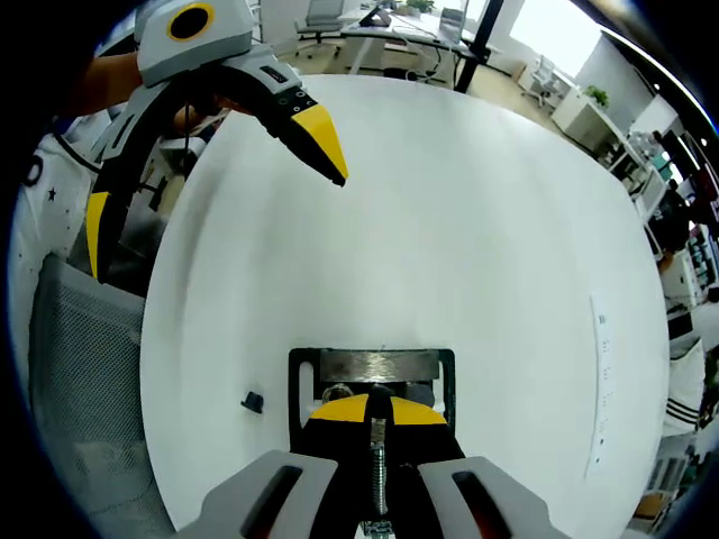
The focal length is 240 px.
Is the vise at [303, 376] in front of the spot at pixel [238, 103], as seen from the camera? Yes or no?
No.
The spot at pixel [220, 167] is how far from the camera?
Approx. 9.2 inches.
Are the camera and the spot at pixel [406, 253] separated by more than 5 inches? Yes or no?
Yes.
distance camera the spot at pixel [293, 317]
Approx. 7.5 inches.
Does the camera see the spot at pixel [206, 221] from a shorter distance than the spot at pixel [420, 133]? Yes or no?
Yes.
